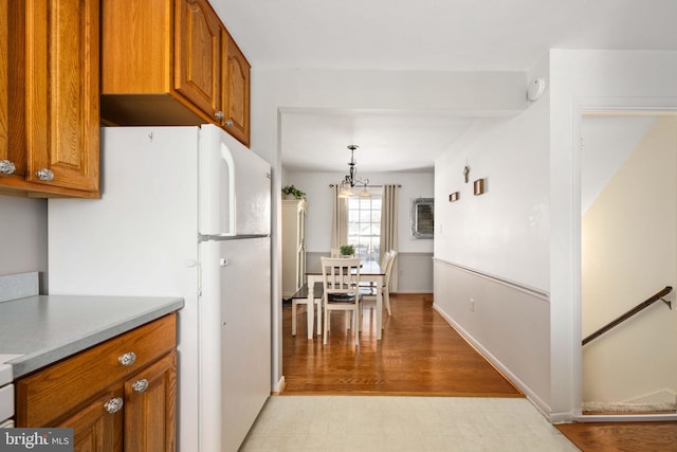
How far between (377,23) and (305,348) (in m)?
2.94

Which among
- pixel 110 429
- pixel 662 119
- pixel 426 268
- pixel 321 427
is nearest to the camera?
pixel 110 429

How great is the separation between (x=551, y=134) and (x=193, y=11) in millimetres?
2188

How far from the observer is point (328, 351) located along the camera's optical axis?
342 cm

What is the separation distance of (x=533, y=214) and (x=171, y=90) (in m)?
2.36

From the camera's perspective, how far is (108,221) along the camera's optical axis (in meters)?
1.46

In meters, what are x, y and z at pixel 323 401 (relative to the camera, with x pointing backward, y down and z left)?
(-2.42, 1.25, 0.11)

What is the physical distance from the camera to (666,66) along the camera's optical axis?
2.21 m

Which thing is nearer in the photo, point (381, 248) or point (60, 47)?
point (60, 47)

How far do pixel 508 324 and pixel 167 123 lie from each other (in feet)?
9.49

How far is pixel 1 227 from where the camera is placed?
140 centimetres

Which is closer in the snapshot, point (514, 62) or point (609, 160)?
point (514, 62)

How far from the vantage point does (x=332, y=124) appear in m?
3.77

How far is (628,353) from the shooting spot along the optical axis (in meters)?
3.05

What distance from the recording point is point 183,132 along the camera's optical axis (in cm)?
145

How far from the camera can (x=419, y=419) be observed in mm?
2209

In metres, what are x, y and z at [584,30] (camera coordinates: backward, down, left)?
(-1.99, -1.15, -1.44)

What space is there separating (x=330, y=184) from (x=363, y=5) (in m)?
5.02

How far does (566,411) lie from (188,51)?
3009 millimetres

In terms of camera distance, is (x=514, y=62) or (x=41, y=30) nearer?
(x=41, y=30)

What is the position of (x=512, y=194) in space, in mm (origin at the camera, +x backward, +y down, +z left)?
(-2762, -258, -1415)

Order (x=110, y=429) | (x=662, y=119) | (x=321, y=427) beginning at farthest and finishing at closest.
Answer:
1. (x=662, y=119)
2. (x=321, y=427)
3. (x=110, y=429)

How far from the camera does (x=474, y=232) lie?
143 inches
